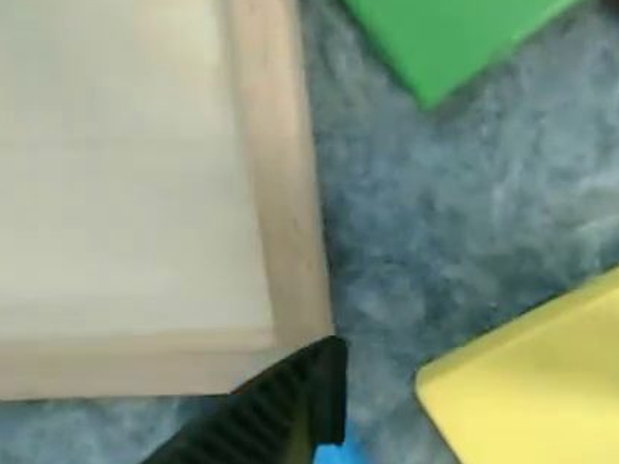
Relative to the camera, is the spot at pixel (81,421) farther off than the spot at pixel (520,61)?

Yes.

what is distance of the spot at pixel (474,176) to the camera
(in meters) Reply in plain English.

Its depth is about 0.114 metres.

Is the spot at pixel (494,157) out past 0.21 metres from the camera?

No.

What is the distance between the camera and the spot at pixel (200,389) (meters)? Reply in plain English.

The depth is 0.129 metres.

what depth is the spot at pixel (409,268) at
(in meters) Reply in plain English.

It's 0.122 metres away.

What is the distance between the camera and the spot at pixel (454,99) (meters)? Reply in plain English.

0.111 metres or so.

